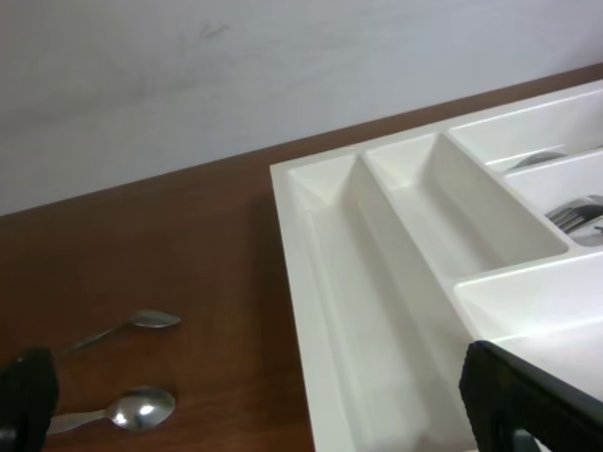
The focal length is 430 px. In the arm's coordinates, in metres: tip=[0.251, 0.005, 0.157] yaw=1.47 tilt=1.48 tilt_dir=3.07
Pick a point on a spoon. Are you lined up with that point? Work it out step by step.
Spoon: pixel (142, 410)
Spot straight below the gripper: below the image
Gap right in the image ≈ -0.121 m
Gap up in the image ≈ 0.110 m
Image right, in the arm's axes = (cos(yaw), sin(yaw)) = (cos(1.47), sin(1.47)) = (0.101, 0.995)
Image up, in the arm's axes = (-sin(yaw), cos(yaw)) = (-0.995, 0.101)
Move = gap right × image right + gap up × image up = -0.121 × (0.101, 0.995) + 0.110 × (-0.995, 0.101) = (-0.122, -0.109) m
Target = tip + move = (0.251, 0.005) + (-0.122, -0.109) = (0.129, -0.104) m
Distance to move = √((-0.122)² + (-0.109)²) = 0.164 m
Lined up (within 0.02 m)? 0.164 ≥ 0.02, so no
